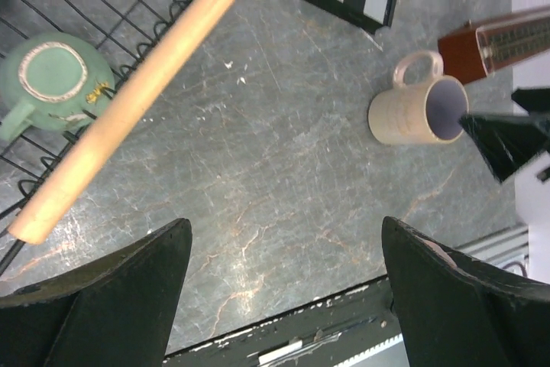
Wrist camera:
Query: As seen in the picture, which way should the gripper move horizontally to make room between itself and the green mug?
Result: right
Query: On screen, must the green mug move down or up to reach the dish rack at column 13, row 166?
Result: down
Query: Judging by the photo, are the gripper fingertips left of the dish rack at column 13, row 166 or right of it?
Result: right
